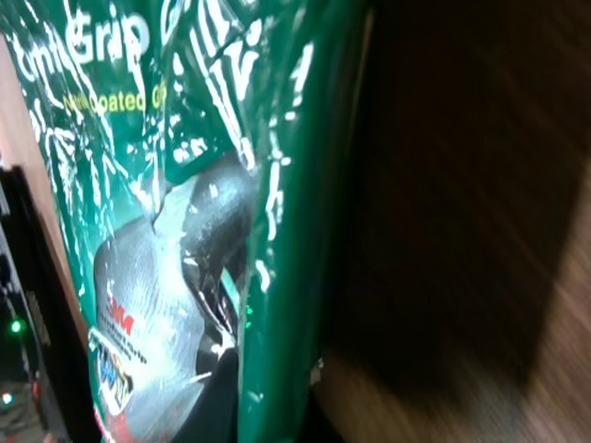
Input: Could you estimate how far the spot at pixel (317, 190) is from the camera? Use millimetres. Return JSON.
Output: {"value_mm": 67}
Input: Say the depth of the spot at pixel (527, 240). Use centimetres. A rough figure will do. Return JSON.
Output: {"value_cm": 7}
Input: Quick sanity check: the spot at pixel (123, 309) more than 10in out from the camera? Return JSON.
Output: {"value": false}
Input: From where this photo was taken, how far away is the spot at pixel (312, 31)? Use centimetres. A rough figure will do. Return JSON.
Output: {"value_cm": 6}
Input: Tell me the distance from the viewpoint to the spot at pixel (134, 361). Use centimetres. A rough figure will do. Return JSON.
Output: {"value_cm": 13}
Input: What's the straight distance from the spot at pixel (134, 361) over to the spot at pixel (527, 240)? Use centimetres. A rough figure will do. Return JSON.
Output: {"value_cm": 12}
